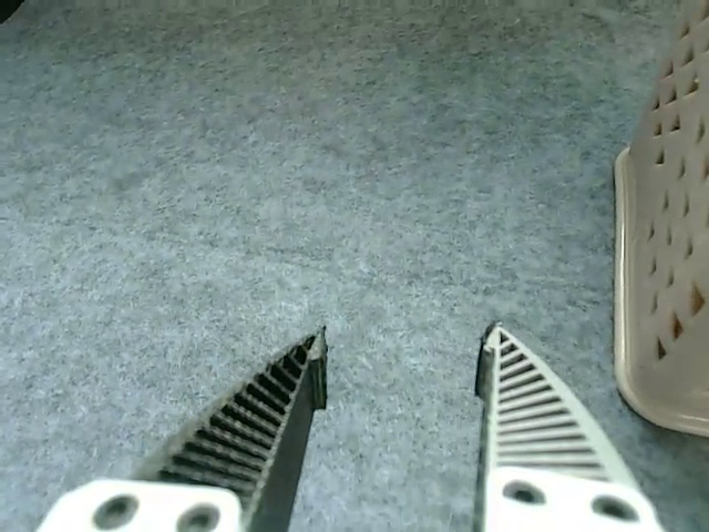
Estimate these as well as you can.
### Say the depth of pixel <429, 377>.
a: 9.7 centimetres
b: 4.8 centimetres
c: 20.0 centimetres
c

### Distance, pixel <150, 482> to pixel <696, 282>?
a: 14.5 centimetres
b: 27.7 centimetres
a

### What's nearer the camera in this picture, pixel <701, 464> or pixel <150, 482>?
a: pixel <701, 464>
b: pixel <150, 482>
b

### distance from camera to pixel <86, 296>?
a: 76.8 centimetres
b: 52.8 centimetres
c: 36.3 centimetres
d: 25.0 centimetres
d

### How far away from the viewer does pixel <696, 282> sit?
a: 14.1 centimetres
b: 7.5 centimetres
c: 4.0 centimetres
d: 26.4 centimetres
a

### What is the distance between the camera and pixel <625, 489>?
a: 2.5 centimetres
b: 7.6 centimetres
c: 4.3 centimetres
b

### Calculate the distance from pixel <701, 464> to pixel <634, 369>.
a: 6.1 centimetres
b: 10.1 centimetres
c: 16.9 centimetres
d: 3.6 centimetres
d

